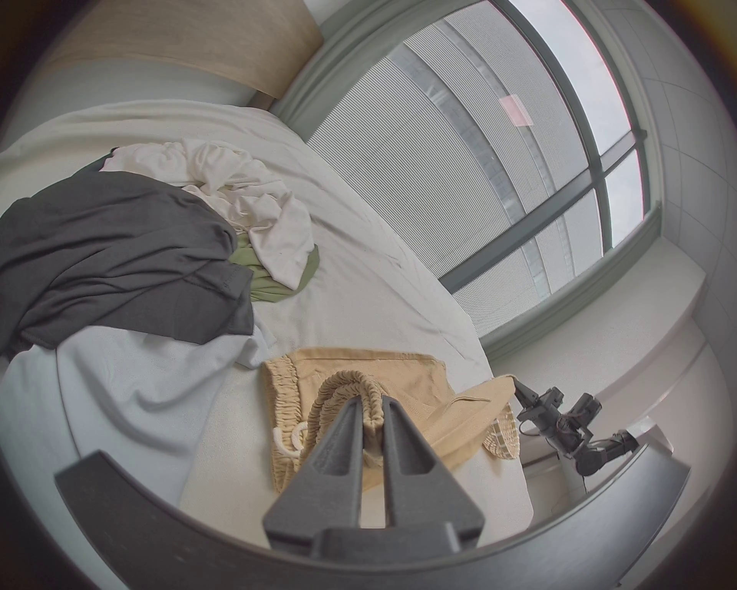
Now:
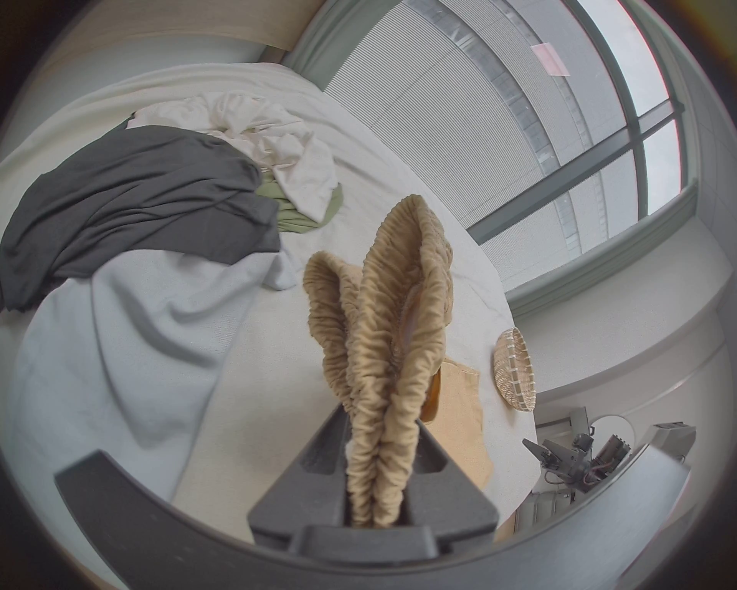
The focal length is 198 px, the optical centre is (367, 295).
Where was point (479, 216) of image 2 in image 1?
[450, 265]
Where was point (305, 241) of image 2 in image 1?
[279, 311]
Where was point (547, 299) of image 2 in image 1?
[520, 338]
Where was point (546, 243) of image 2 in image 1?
[515, 287]
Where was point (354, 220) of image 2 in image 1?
[330, 284]
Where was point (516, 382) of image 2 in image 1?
[498, 433]
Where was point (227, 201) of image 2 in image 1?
[197, 273]
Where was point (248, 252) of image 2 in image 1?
[218, 332]
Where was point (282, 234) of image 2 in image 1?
[255, 305]
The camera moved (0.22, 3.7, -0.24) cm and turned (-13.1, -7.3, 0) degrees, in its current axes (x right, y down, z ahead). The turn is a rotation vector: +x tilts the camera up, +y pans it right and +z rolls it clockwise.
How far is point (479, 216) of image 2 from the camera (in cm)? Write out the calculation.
Same point in image 1: (450, 265)
Lens distortion: too large to triangulate
Estimated depth ≈ 124.9 cm
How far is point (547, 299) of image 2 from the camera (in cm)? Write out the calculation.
Same point in image 1: (520, 338)
Lens distortion: too large to triangulate
Estimated depth ≈ 143.4 cm
